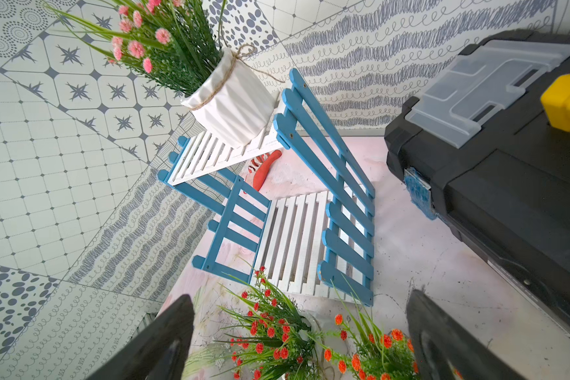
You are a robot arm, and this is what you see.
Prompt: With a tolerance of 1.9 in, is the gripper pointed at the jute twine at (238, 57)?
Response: No.

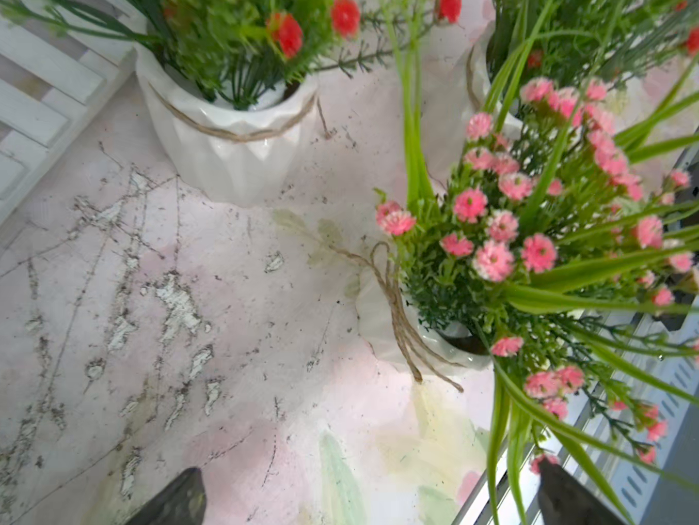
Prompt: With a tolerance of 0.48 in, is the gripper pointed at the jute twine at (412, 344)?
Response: No.

